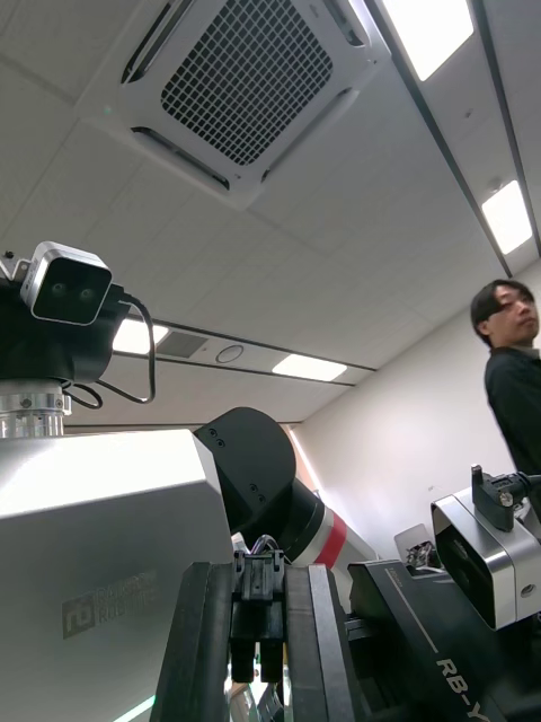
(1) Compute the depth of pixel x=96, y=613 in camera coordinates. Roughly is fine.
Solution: Close to 22 cm.
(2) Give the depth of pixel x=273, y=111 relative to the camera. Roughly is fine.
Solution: Approximately 174 cm.
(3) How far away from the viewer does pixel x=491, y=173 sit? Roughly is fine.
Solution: About 310 cm from the camera.
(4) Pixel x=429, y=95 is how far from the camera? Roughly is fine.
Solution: Pixel x=429, y=95 sits about 225 cm away.
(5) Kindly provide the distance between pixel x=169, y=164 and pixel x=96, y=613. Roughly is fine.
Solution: Looks like 176 cm.
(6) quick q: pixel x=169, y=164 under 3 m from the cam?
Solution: Yes
